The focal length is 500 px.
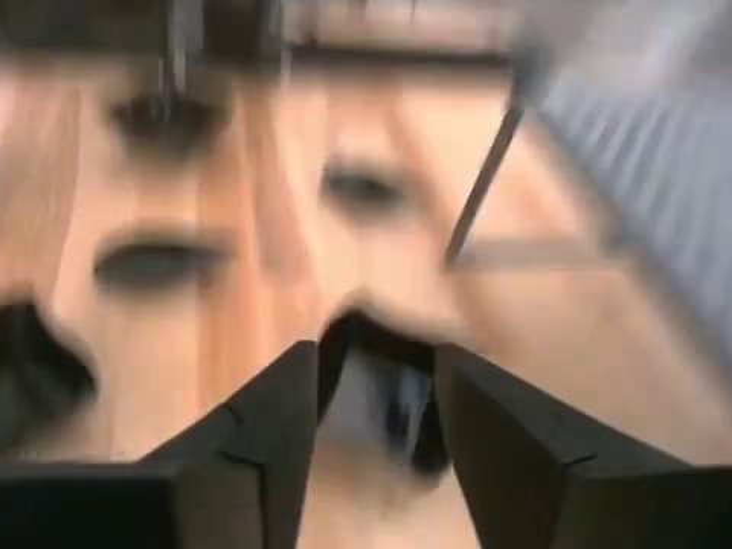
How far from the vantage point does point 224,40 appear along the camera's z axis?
1.834ft

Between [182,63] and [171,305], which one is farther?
[182,63]

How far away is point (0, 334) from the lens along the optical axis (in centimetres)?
25.7

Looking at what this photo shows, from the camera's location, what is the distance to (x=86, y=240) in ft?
1.15

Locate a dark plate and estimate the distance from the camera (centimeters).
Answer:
(385, 400), 28.9 centimeters

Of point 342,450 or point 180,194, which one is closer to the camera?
point 342,450

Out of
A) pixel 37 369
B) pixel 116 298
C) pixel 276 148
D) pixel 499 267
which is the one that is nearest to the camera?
pixel 37 369

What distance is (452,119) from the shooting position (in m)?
0.55

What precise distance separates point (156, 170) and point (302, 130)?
0.15 m

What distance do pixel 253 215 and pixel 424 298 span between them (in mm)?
153

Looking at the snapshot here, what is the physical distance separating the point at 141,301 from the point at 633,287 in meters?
0.36

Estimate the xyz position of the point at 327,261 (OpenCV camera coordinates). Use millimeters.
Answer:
(-30, -10, 377)

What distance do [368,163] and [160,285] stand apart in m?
0.23

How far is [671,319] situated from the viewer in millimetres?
384

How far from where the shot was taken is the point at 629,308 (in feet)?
1.26

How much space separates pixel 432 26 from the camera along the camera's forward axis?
2.217 feet

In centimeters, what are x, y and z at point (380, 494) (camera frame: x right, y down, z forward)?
(0.7, 11.4, 25.8)

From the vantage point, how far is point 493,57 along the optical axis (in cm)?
65.4
